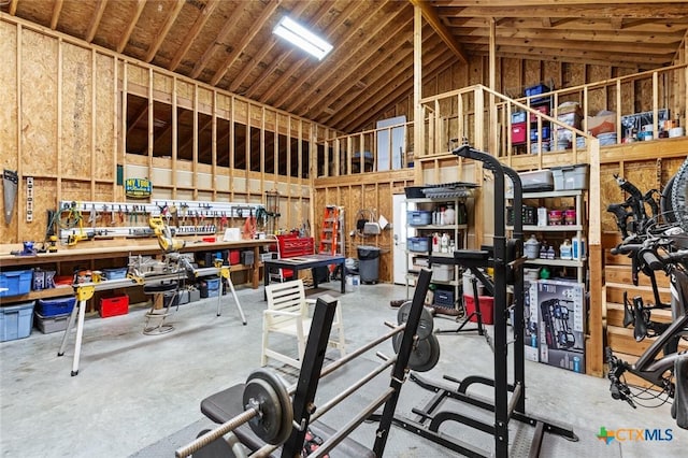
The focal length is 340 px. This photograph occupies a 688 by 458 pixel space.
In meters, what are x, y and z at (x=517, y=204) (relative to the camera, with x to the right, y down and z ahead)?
(1.20, -0.17, 2.32)

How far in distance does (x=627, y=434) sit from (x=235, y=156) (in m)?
8.95

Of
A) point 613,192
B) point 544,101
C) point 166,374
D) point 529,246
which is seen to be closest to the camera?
point 166,374

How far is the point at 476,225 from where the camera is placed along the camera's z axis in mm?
5559

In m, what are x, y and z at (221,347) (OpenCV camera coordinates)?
(-1.41, 1.38, 3.89)

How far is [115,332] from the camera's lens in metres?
4.40

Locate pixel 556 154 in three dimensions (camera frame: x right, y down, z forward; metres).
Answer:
(3.47, -1.22, 5.50)

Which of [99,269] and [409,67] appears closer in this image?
[99,269]

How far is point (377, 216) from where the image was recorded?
27.2ft

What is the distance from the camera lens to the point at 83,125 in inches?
215

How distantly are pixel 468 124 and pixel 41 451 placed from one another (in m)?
9.77

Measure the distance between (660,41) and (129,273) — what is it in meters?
8.89

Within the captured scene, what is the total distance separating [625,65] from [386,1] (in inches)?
203

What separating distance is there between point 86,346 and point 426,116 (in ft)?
28.8

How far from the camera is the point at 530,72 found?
324 inches

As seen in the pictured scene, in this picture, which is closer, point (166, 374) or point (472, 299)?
point (166, 374)

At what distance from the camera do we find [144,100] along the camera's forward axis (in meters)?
6.40

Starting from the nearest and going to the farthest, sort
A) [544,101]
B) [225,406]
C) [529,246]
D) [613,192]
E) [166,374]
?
[225,406] → [166,374] → [529,246] → [613,192] → [544,101]

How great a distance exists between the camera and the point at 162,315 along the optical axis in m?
4.66

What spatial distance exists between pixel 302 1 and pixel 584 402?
22.7 feet

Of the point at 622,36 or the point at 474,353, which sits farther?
the point at 622,36

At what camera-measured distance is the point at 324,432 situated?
1763 mm

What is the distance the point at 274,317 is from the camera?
3.43 meters
